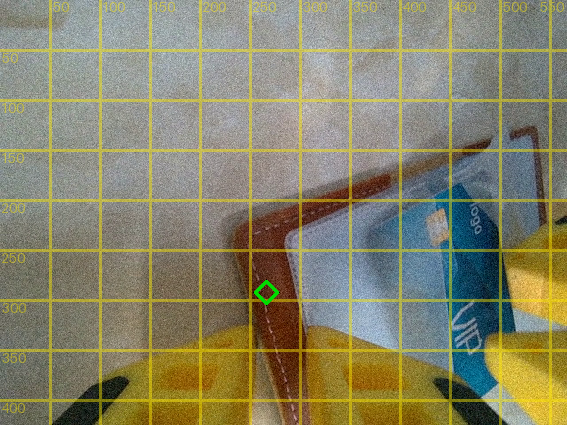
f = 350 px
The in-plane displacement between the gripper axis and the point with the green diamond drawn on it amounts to 0.4 cm left and 1.4 cm up.
